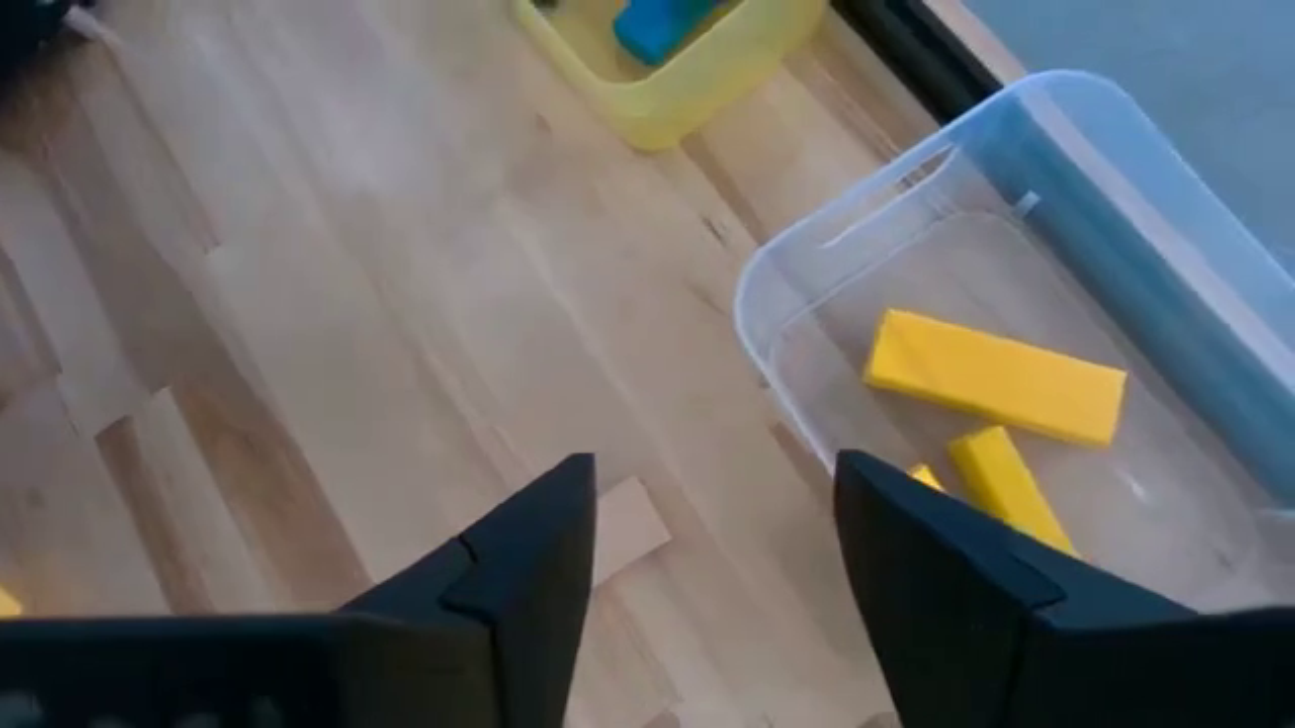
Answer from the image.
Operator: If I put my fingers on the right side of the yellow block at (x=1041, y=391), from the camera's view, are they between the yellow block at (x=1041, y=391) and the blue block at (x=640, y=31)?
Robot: no
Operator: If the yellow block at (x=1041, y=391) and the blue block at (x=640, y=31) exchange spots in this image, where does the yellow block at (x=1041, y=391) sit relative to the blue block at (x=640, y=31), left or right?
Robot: left
